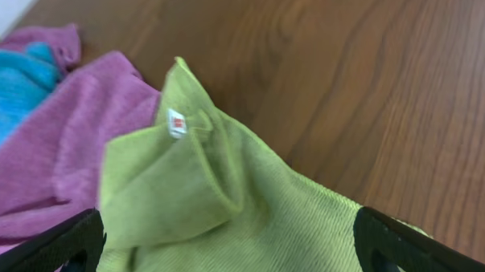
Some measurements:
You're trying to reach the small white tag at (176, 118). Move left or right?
left
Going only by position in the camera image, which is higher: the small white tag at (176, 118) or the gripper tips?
the small white tag at (176, 118)
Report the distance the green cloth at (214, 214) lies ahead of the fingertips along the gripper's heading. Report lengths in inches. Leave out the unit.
2.4
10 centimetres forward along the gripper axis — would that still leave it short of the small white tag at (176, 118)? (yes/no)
yes
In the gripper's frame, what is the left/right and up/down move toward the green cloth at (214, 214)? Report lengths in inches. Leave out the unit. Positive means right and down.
-0.3, 1.9
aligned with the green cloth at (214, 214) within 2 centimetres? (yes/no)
no
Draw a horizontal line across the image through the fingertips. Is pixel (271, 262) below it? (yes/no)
yes
